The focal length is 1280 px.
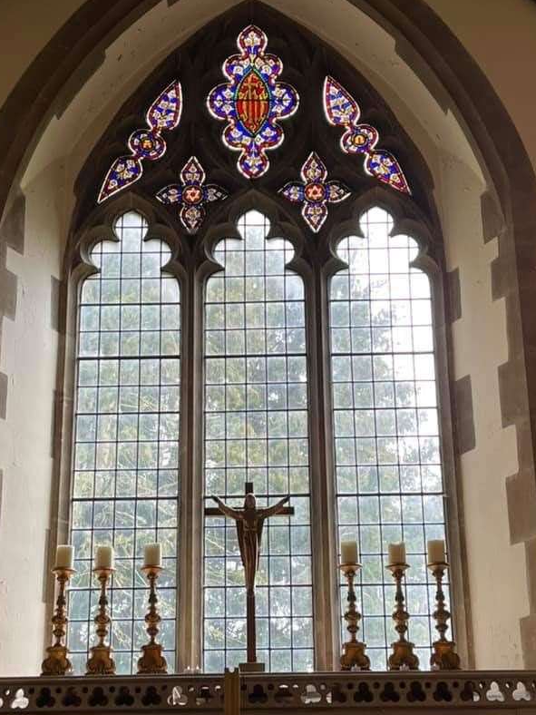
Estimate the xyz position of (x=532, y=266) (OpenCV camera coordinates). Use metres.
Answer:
(2.04, -0.70, 9.88)

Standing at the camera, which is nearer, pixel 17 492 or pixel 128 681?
pixel 128 681

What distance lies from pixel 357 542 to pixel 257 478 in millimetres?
991

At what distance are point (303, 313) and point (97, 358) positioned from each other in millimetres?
1850

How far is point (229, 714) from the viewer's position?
6.79m

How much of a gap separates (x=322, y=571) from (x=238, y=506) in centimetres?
86

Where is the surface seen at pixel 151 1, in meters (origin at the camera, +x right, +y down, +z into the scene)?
(-1.00, -3.05, 10.99)

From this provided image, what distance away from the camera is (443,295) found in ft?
36.8

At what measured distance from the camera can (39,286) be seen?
10858 mm

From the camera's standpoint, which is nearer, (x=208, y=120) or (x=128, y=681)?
(x=128, y=681)

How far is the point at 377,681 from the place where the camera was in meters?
7.88

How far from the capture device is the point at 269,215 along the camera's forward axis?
11690 millimetres

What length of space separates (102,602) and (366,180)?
4.87 metres

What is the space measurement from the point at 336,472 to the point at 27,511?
2562 millimetres

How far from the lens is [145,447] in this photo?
10884mm

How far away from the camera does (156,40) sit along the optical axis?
1159 cm

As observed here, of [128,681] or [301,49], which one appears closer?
[128,681]

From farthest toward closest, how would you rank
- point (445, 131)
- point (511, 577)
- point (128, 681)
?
1. point (445, 131)
2. point (511, 577)
3. point (128, 681)

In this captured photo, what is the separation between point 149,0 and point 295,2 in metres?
1.45

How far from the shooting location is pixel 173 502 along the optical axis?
35.1ft

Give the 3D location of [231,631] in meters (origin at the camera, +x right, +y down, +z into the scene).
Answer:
(-0.29, 2.20, 10.27)

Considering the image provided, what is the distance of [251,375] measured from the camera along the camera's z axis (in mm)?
11124

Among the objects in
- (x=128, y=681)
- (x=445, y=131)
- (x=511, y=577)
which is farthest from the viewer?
(x=445, y=131)
